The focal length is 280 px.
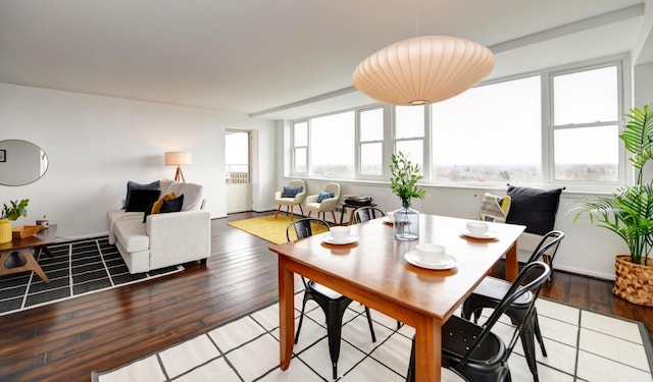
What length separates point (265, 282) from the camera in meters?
2.91

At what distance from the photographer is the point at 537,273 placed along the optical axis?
287 cm

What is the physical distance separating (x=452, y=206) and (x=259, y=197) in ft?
15.3

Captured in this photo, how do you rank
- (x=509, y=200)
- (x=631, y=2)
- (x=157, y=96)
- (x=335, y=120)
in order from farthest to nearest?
(x=335, y=120) → (x=157, y=96) → (x=509, y=200) → (x=631, y=2)

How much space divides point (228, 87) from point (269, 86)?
67 centimetres

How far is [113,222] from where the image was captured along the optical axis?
3.87 meters

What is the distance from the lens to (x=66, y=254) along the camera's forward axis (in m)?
3.84

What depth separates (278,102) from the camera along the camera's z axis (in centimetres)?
552

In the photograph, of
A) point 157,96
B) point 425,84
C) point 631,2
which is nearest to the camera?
point 425,84

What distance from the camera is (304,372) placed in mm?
1649

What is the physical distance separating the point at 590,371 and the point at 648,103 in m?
2.65

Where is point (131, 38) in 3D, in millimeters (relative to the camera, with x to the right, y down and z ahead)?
(-1910, -1496, 2727)

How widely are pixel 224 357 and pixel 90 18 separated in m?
2.93

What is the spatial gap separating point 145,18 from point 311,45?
150cm

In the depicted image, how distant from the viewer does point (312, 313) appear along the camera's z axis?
7.66 ft

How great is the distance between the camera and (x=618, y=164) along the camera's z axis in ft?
9.87

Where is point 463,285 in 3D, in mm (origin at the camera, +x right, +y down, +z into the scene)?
(546, 378, 1110)

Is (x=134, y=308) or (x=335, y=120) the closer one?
(x=134, y=308)

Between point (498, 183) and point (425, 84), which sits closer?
point (425, 84)

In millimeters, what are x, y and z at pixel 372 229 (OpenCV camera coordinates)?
(344, 287, 2064)

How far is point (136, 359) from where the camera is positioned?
69.5 inches

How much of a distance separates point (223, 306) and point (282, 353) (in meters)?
1.00

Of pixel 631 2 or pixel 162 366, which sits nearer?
pixel 162 366
